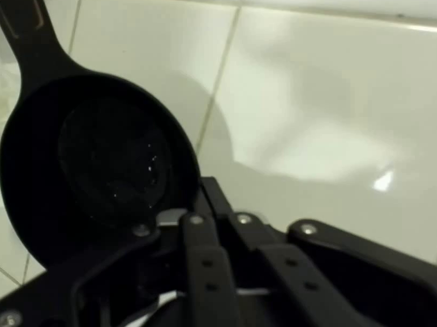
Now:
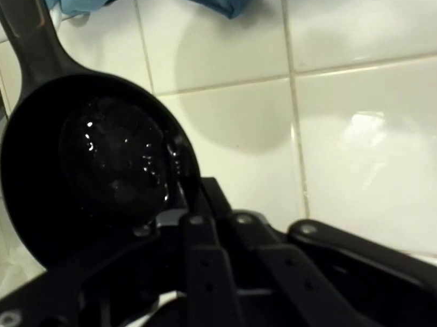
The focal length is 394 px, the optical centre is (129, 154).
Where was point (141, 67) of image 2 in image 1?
out of view
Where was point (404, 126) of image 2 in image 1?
out of view
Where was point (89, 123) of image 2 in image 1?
moved
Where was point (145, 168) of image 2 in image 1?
moved
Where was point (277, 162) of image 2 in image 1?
out of view
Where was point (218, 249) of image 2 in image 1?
on the gripper
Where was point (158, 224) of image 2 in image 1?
on the gripper
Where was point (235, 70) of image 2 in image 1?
out of view
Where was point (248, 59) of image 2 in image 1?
out of view
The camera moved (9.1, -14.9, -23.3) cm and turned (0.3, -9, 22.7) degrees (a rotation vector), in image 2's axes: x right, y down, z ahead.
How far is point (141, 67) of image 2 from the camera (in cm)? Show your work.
Same point in image 1: out of view, so can't triangulate
Depth by eye: about 32.0 cm
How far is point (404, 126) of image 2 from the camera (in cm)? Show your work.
Same point in image 1: out of view, so can't triangulate
Depth by eye: about 21.1 cm
